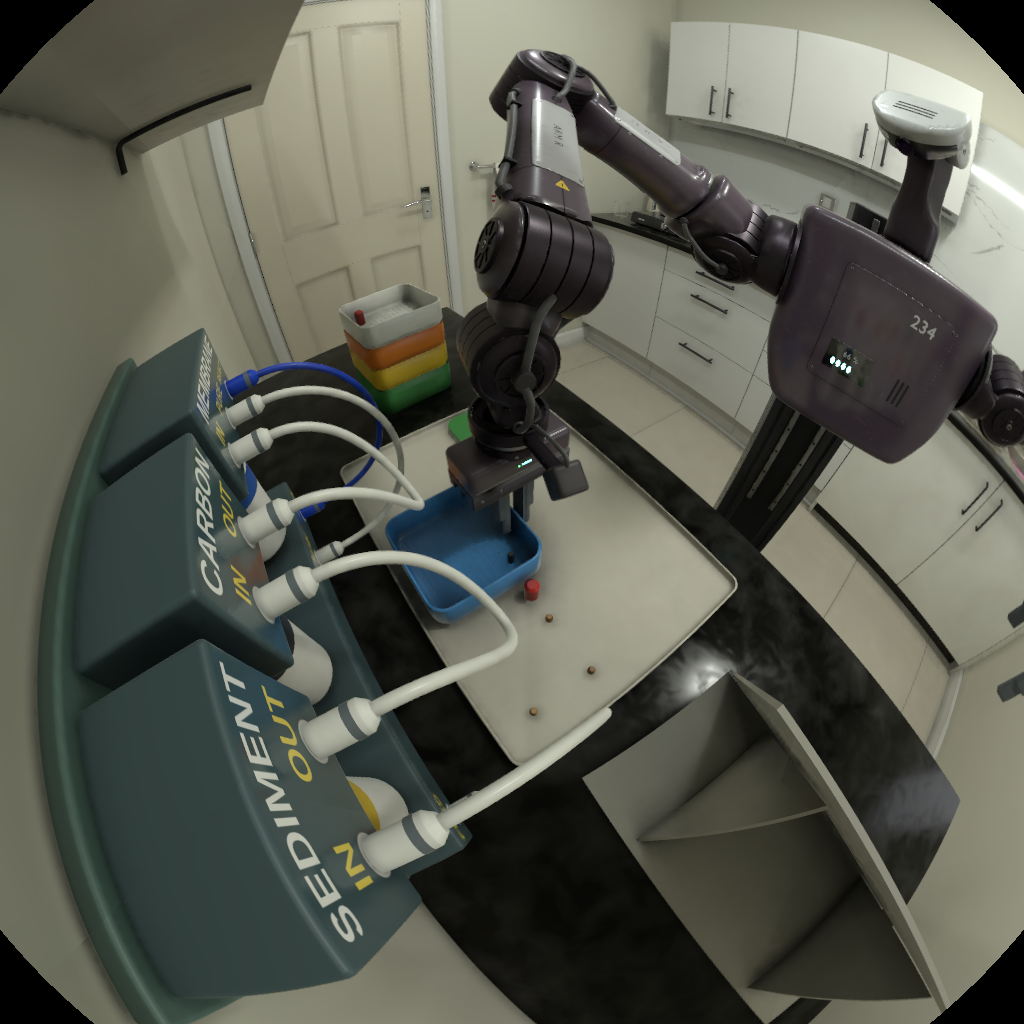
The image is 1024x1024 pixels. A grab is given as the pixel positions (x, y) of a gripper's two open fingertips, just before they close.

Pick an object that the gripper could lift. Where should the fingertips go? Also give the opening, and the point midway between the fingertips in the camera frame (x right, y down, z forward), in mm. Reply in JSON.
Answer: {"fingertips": [[514, 592], [548, 594]], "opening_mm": 36, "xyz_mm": [21, 86, 414]}

